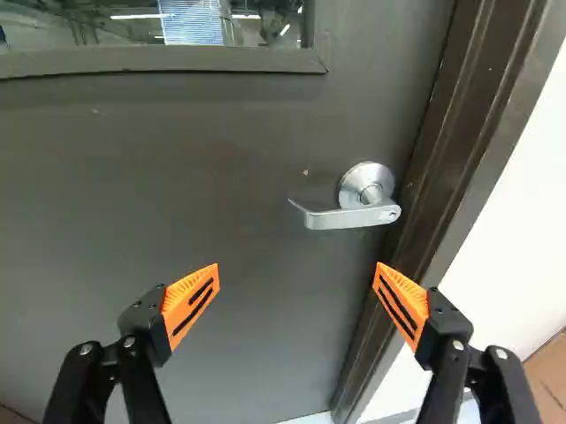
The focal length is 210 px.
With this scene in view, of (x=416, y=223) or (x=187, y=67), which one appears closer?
(x=187, y=67)

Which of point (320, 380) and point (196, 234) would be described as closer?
point (196, 234)

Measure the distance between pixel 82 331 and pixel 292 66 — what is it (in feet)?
1.812

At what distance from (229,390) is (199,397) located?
3.29 inches

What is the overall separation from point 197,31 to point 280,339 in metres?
0.547

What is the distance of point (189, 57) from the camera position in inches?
7.70

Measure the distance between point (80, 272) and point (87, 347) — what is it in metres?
0.296

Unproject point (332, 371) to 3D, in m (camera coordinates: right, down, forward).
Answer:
(0.125, 0.464, 0.636)

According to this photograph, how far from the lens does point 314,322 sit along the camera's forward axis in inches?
18.72

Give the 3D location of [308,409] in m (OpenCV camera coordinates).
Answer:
(0.064, 0.718, 0.782)

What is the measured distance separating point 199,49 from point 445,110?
27.0cm

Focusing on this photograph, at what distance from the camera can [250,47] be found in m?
0.199

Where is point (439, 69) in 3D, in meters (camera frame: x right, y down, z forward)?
(0.173, -0.176, 0.242)

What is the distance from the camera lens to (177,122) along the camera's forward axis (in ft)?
0.744

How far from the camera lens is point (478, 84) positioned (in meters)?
0.206

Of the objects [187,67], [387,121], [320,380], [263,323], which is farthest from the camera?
[320,380]

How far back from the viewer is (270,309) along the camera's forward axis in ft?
1.382

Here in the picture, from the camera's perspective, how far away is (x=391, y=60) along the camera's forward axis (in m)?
0.231

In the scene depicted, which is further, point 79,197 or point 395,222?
point 395,222

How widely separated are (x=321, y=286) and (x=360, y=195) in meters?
0.204

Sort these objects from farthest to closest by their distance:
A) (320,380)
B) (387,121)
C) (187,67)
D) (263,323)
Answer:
(320,380)
(263,323)
(387,121)
(187,67)

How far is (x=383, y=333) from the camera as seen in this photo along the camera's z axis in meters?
0.426

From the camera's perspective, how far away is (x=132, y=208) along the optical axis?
0.877 feet
